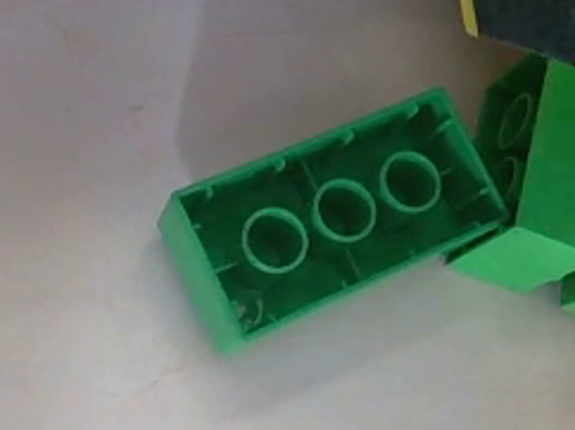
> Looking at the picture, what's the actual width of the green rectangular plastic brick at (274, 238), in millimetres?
~30 mm.
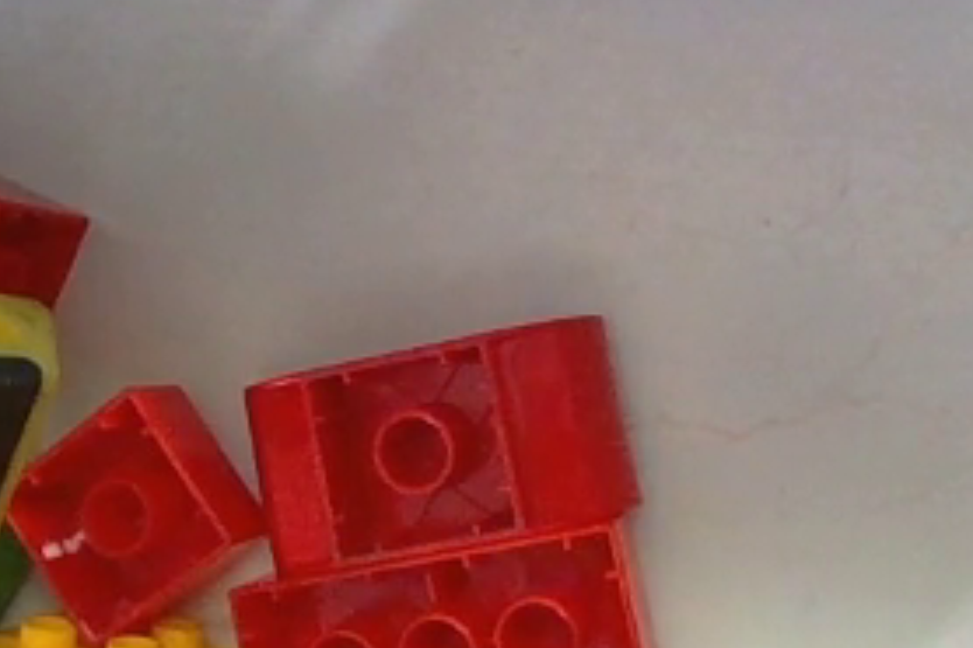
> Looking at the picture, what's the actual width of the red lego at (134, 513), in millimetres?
~34 mm.
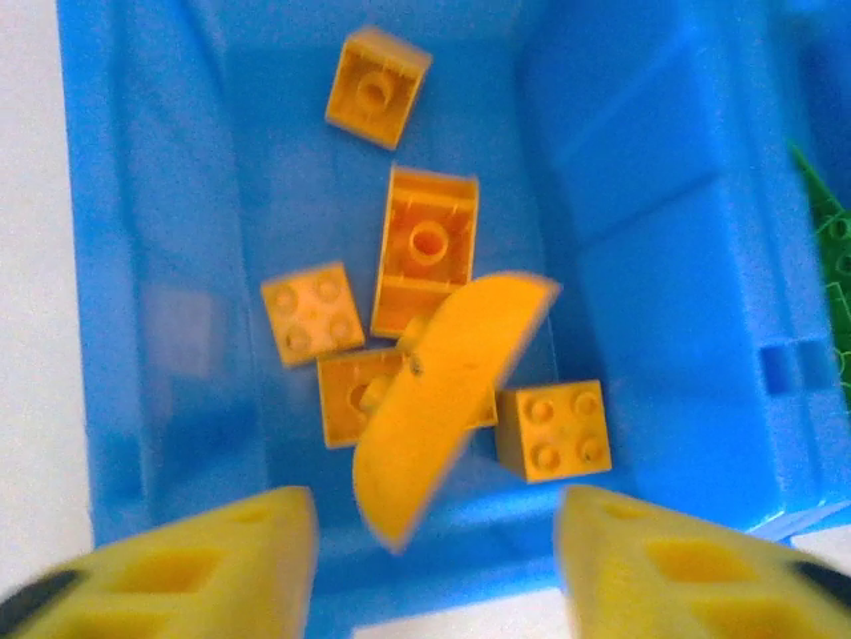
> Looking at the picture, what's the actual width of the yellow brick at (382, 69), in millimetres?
~32 mm.
